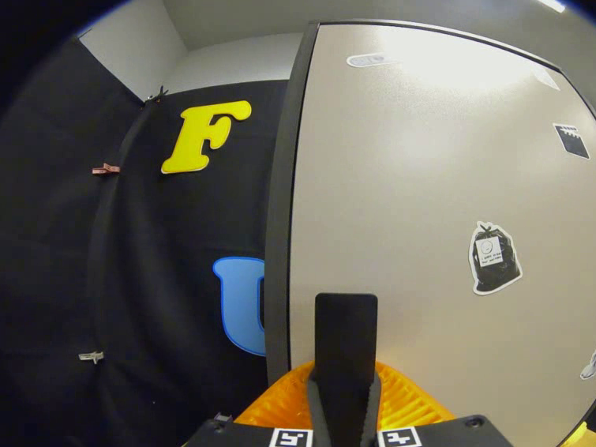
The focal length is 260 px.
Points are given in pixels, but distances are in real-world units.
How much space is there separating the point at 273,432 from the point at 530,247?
19.5 cm

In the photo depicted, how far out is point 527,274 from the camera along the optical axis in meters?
0.12

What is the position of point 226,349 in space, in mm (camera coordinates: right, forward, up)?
(-210, 589, -374)

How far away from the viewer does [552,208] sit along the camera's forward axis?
0.393 ft

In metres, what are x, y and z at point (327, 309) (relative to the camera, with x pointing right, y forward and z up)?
(0.014, 0.124, -0.050)

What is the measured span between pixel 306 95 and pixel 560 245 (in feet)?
0.82

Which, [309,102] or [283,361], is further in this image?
[309,102]

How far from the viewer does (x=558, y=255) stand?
111mm

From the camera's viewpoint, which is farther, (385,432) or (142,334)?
(142,334)

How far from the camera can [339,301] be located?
0.408ft

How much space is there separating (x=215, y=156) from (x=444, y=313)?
30.17 inches

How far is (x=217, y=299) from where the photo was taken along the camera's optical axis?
2.050 ft

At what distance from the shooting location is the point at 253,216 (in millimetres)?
671

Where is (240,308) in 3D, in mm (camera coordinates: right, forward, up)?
(-155, 607, -241)

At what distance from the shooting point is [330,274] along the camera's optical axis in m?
0.15

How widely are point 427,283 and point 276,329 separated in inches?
4.04

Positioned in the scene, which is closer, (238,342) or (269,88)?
(238,342)

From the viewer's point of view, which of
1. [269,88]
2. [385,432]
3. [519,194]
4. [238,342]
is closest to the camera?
[385,432]

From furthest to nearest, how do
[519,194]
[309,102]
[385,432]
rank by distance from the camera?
[309,102], [519,194], [385,432]

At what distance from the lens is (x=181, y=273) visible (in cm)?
65.5

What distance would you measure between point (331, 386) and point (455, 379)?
0.289 feet

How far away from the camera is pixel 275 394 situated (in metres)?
0.10

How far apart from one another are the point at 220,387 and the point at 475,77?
0.89m
